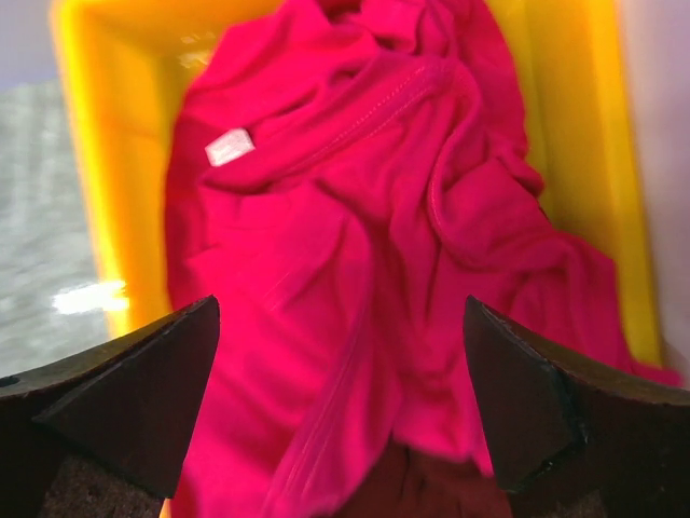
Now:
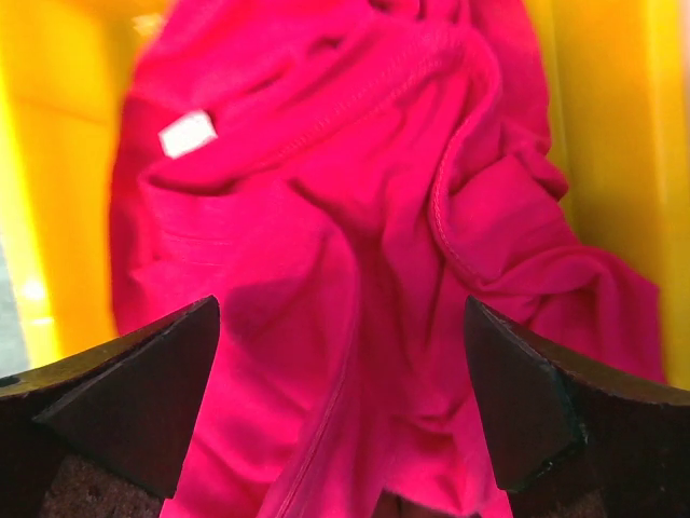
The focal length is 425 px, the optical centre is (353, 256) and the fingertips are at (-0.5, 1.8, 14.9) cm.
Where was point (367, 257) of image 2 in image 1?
[378, 240]
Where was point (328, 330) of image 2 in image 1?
[346, 303]
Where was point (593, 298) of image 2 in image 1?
[564, 274]
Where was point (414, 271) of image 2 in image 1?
[416, 251]
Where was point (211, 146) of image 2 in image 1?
[248, 156]
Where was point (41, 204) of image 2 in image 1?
[115, 205]
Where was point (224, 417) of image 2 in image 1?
[260, 370]
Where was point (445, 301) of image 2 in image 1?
[442, 276]
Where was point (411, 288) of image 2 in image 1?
[413, 265]
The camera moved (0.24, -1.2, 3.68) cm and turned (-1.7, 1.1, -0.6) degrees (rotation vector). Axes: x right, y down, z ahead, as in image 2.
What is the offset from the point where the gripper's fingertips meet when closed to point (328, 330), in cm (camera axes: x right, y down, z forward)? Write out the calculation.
Match in image 1: (346, 303)
Lens distortion: small
Without the rotation = (346, 303) rotated by (1.7, -1.1, 0.6) degrees = (337, 290)
Shift in y = 290 - 330 = -40 px
Pixels from centre = 290 - 256 = 34 px
Depth = (focal length · move down - pixels from centre · move ahead) / shift = (425 · (-1.2) - 34 · 3.68) / (-40) = (-510 - 125.12) / (-40) = -635.12 / (-40) = 15.9 cm
Right of the camera = (x - centre x) · depth / focal length = (328 - 353) · 15.9 / 425 = -0.9 cm
Down from the camera = (y - centre y) · depth / focal length = (330 - 256) · 15.9 / 425 = 2.8 cm
From the fingertips = (right, down, depth) - fingertips = (-0.9, 2.8, 15.9) - (-0.5, 1.8, 14.9) = (-0.4, 1.0, 1.0) cm
Between the fingers? maybe
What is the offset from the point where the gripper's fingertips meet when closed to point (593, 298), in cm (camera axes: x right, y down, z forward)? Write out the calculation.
Match in image 1: (564, 274)
Lens distortion: small
Without the rotation = (564, 274) rotated by (1.7, -1.1, 0.6) degrees = (554, 263)
Shift in x = 554 - 593 = -39 px
Pixels from centre = 554 - 353 = 201 px
Depth = (focal length · move right - pixels from centre · move ahead) / shift = (425 · 0.24 - 201 · 3.68) / (-39) = (102 - 739.68) / (-39) = -637.68 / (-39) = 16.4 cm
Right of the camera = (x - centre x) · depth / focal length = (593 - 353) · 16.4 / 425 = 9.3 cm
Down from the camera = (y - centre y) · depth / focal length = (298 - 256) · 16.4 / 425 = 1.6 cm
From the fingertips = (right, down, depth) - fingertips = (9.3, 1.6, 16.4) - (-0.5, 1.8, 14.9) = (9.8, -0.2, 1.5) cm
Between the fingers? no
